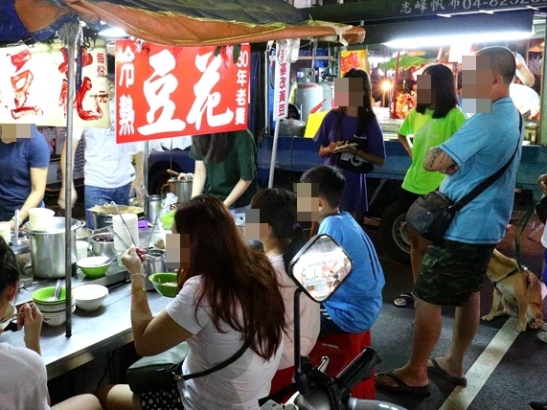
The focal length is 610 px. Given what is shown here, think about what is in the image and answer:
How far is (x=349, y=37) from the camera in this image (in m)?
5.63

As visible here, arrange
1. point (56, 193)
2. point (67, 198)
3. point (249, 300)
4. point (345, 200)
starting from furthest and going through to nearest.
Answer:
point (56, 193) > point (345, 200) > point (67, 198) > point (249, 300)

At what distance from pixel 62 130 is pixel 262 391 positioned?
8998 mm

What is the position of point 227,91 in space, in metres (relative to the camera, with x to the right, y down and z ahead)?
(-0.36, -0.87, 4.70)

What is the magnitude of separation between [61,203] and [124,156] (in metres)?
1.47

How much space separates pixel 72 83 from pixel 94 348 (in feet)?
4.45

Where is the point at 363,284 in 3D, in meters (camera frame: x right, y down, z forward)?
(0.52, 0.47, 3.66)

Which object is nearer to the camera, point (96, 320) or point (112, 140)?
point (96, 320)

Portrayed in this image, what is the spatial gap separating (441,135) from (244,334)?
11.1 ft

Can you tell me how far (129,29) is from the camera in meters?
3.08

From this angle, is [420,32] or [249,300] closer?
[249,300]

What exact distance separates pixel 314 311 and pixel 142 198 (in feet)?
10.1

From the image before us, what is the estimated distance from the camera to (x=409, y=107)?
11.4 metres

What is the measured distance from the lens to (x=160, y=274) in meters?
3.98

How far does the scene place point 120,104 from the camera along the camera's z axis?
12.0 ft

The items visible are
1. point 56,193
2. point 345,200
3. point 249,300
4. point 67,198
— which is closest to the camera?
point 249,300

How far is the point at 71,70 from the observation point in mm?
2835

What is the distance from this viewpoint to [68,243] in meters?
3.09

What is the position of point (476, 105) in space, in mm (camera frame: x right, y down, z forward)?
(1325, -650, 4211)

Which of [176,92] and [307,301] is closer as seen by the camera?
[307,301]

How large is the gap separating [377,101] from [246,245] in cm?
1012

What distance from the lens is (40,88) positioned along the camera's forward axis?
155 inches

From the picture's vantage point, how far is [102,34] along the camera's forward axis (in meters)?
3.92
